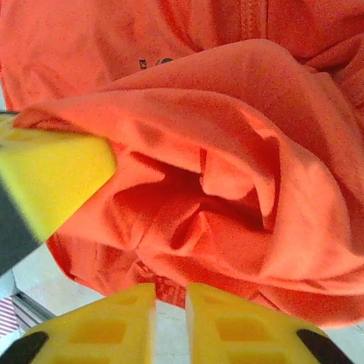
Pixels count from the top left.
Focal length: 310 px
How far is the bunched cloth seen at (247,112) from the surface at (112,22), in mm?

186 millimeters.

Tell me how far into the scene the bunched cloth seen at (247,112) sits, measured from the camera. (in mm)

105 millimeters.

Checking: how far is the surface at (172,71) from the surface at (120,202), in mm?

61 millimeters.

